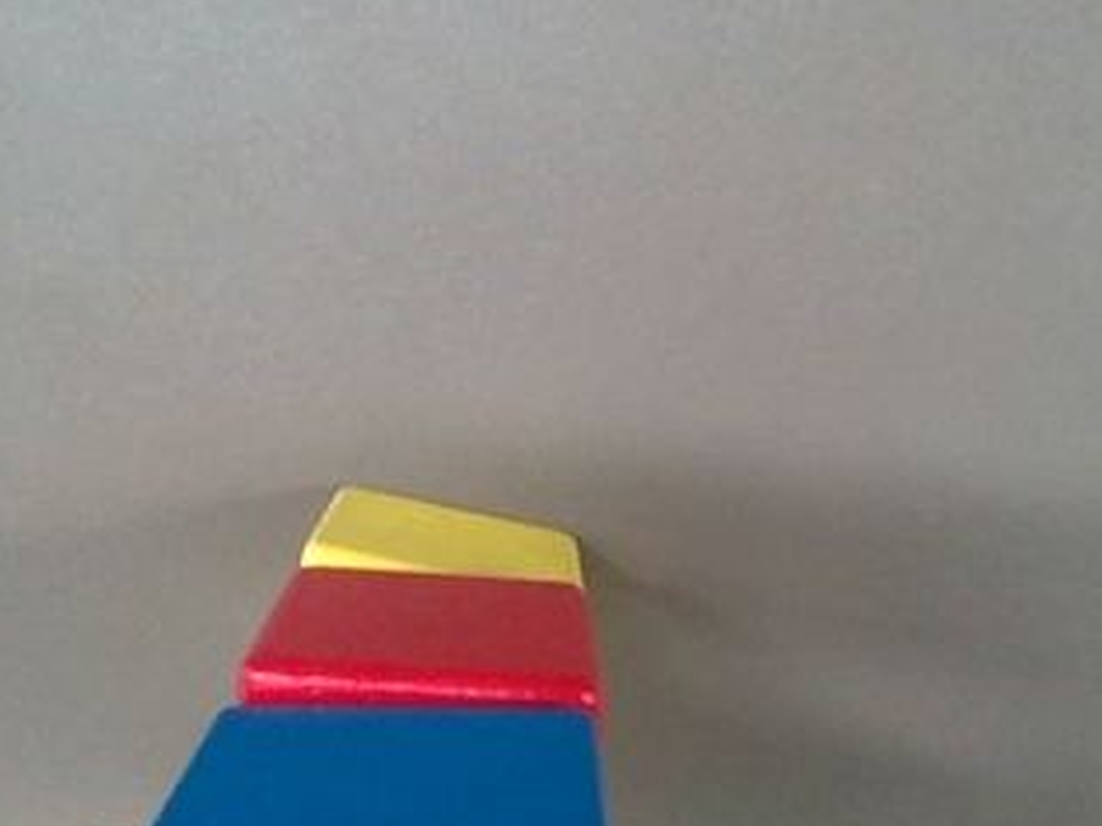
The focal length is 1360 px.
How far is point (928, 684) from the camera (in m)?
0.278
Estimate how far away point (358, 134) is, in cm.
26.3
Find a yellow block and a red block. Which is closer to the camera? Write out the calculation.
Yellow block: pixel (372, 526), depth ≈ 24.9 cm
Red block: pixel (355, 638), depth ≈ 19.1 cm
Depths: 19.1 < 24.9
Closer: red block
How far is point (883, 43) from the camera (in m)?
0.256
